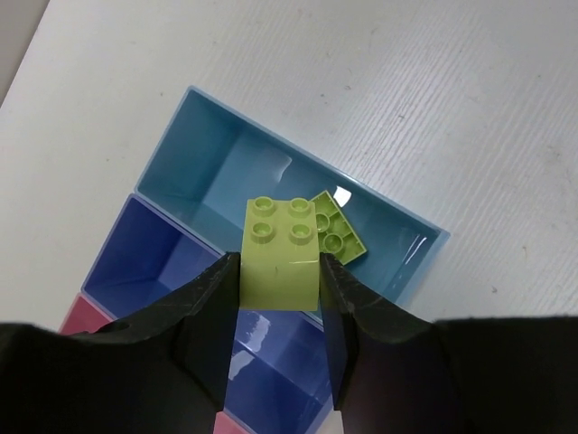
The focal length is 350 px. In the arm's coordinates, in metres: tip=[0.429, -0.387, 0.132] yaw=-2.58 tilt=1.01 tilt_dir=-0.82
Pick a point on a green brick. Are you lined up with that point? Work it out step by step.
Green brick: at (280, 252)
Going straight down, the gripper lands at: (277, 260)
Offset right in the picture ≈ 0.004 m
Offset up in the picture ≈ 0.003 m
Picture right, in the arm's axes = (cos(yaw), sin(yaw)) = (cos(-2.58), sin(-2.58)) = (-0.846, -0.533)
Picture up, in the arm's axes = (-sin(yaw), cos(yaw)) = (0.533, -0.846)
Move = offset right × picture right + offset up × picture up = 0.004 × (-0.846, -0.533) + 0.003 × (0.533, -0.846) = (-0.002, -0.005) m
New position = tip + move = (0.429, -0.387) + (-0.002, -0.005) = (0.427, -0.392) m
Length of the move = √((-0.002)² + (-0.005)²) = 0.005 m
Lined up (within 0.02 m)? 0.005 < 0.02, so yes
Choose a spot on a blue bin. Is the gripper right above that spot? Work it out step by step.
Blue bin: at (215, 160)
Going straight down, the gripper lands at: (277, 260)
Offset right in the picture ≈ -0.082 m
Offset up in the picture ≈ 0.074 m
Picture right, in the arm's axes = (cos(yaw), sin(yaw)) = (cos(-2.58), sin(-2.58)) = (-0.846, -0.533)
Picture up, in the arm's axes = (-sin(yaw), cos(yaw)) = (0.533, -0.846)
Move = offset right × picture right + offset up × picture up = -0.082 × (-0.846, -0.533) + 0.074 × (0.533, -0.846) = (0.109, -0.019) m
New position = tip + move = (0.429, -0.387) + (0.109, -0.019) = (0.538, -0.406) m
Length of the move = √(0.109² + (-0.019)²) = 0.111 m
Lined up (within 0.02 m)? 0.111 ≥ 0.02, so no
